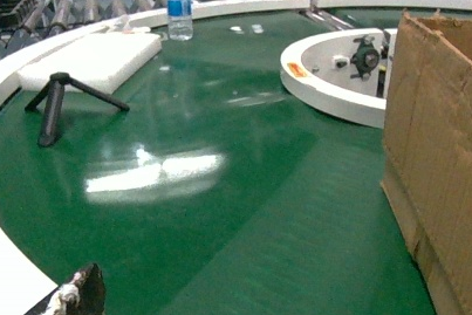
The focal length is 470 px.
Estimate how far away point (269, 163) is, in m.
0.631
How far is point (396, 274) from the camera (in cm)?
43.7
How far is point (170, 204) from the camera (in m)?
0.545
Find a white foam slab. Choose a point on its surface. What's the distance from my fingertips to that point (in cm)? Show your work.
Where the fingertips would meet: pixel (303, 277), depth ≈ 10.0 cm
White foam slab: pixel (102, 60), depth ≈ 93.4 cm
Ahead = object depth − fingertip depth = 93.4 − 10.0 = 83.4 cm
Right of the fingertips ≈ -32.7 cm
Down from the fingertips ≈ -24.3 cm
Distance = √(ahead² + right² + down²) = √(83.4² + (-32.7)² + (-24.3)²) = 92.8 cm
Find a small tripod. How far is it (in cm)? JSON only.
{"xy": [53, 90], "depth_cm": 70.6}
